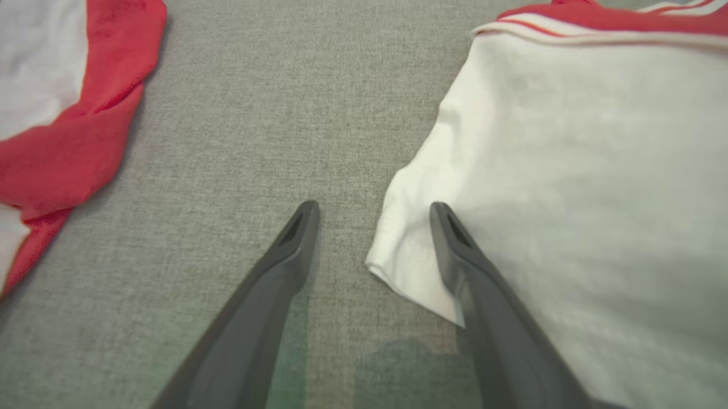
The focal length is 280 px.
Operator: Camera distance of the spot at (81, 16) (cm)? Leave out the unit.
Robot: 14.0
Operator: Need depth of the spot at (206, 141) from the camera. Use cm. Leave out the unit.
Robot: 12.0
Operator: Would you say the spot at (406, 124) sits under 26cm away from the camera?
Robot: yes
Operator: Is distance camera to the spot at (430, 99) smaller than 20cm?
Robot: yes
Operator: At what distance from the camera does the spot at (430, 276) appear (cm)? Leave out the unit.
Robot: 9.0
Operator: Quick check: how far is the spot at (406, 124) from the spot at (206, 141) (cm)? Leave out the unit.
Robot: 8.7
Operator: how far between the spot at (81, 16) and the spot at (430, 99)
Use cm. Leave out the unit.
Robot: 19.2
